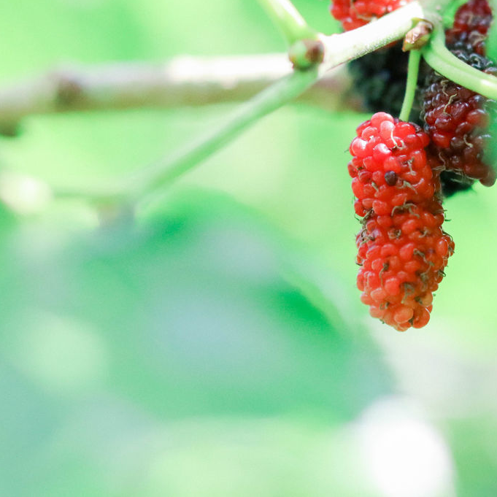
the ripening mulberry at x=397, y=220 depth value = 130 mm
